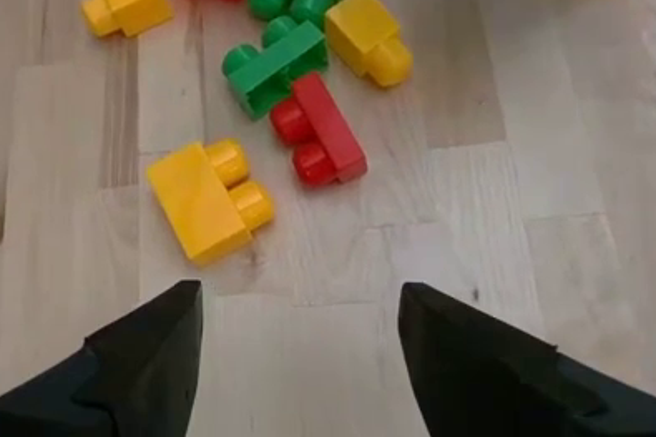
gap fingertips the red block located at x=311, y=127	8.7 inches
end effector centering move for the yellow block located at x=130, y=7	3.8 inches to the left, then 2.2 inches up
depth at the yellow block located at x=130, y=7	14.1 inches
